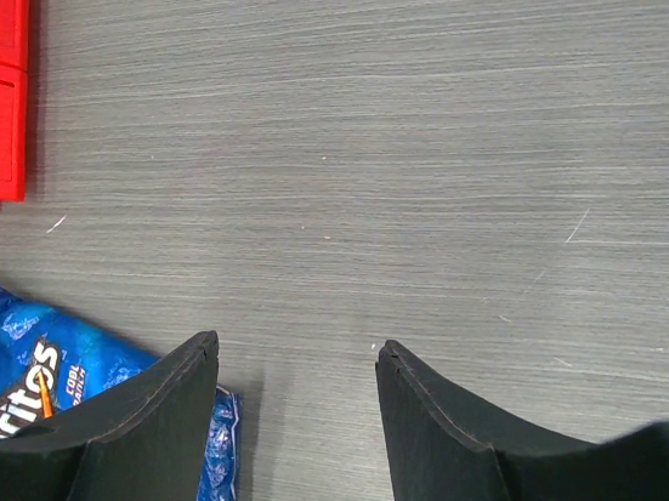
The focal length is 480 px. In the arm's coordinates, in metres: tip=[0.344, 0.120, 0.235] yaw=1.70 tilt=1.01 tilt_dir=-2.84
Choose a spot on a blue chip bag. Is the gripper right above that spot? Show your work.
Blue chip bag: pixel (26, 363)
Spot straight below the gripper: (376, 347)
Error right in the image ≈ -0.295 m
Error up in the image ≈ -0.017 m
Image right, in the arm's axes = (cos(yaw), sin(yaw)) = (cos(1.70), sin(1.70)) = (-0.129, 0.992)
Image up, in the arm's axes = (-sin(yaw), cos(yaw)) = (-0.992, -0.129)
Move = error right × image right + error up × image up = -0.295 × (-0.129, 0.992) + (-0.017) × (-0.992, -0.129) = (0.055, -0.290) m
Target = tip + move = (0.344, 0.120) + (0.055, -0.290) = (0.399, -0.170) m
Distance to move = √(0.055² + (-0.290)²) = 0.295 m
Lined up (within 0.02 m)? 0.295 ≥ 0.02, so no
